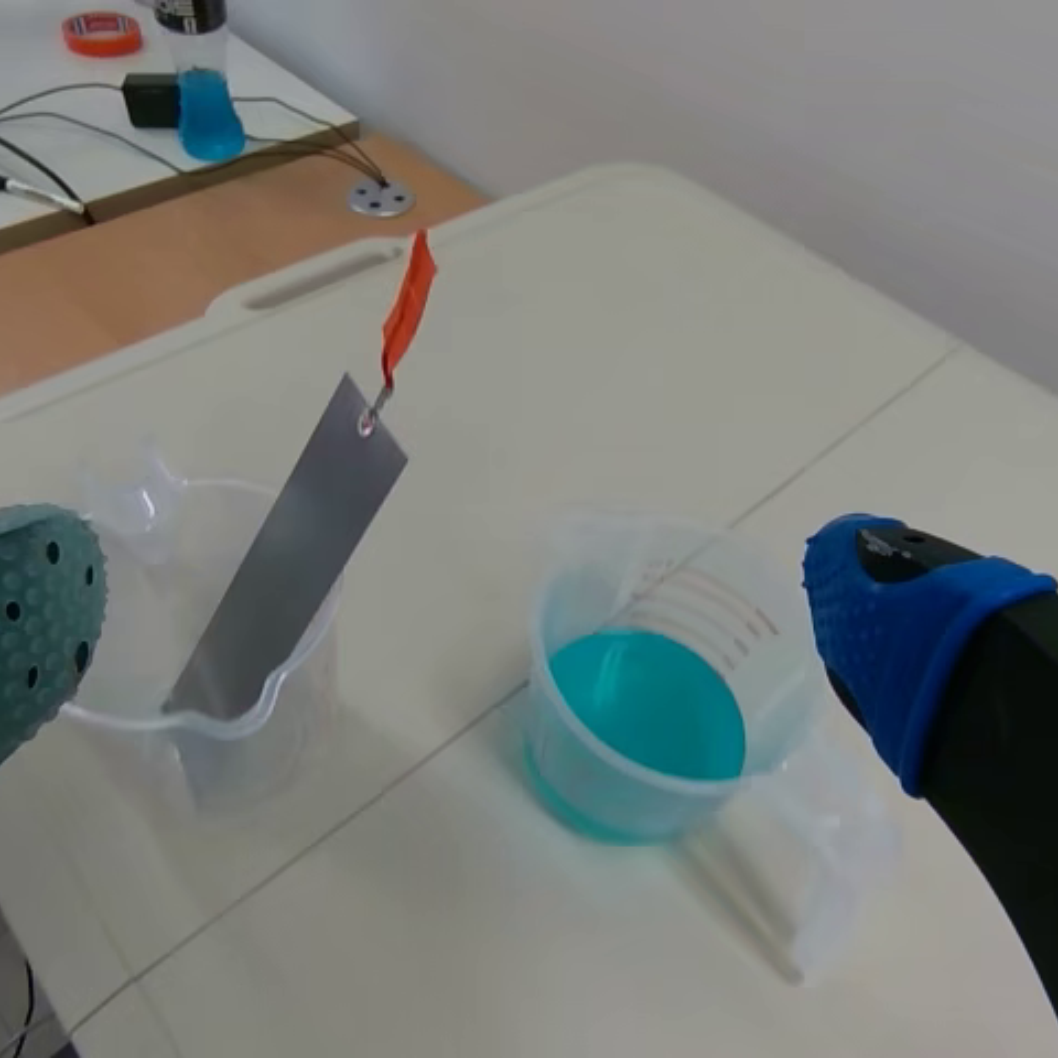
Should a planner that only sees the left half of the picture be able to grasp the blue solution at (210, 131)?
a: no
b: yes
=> b
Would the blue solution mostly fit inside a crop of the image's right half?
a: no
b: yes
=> a
